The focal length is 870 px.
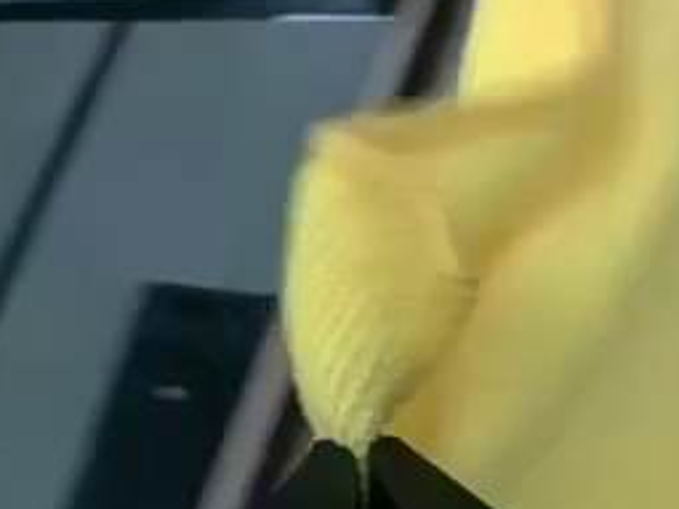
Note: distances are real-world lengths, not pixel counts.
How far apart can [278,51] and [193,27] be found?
0.291 m

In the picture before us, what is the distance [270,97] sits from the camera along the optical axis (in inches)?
74.68

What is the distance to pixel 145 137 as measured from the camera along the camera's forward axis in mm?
2004

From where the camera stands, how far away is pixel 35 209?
80.65 inches

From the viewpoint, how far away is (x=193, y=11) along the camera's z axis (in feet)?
7.093

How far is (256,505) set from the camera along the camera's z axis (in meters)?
0.507

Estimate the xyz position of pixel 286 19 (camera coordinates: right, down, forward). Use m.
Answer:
(-0.125, -0.524, 1.990)

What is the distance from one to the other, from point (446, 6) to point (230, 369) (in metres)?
0.426

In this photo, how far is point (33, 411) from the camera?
176.5 cm

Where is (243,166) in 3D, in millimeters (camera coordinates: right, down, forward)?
(-206, -182, 1835)

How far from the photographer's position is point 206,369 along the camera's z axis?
877 millimetres

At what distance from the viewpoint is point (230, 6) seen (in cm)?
211.8

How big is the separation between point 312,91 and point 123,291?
58.1 centimetres

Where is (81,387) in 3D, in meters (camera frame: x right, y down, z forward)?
(-0.537, 0.277, 1.740)

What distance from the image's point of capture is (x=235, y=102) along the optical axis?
6.340 ft
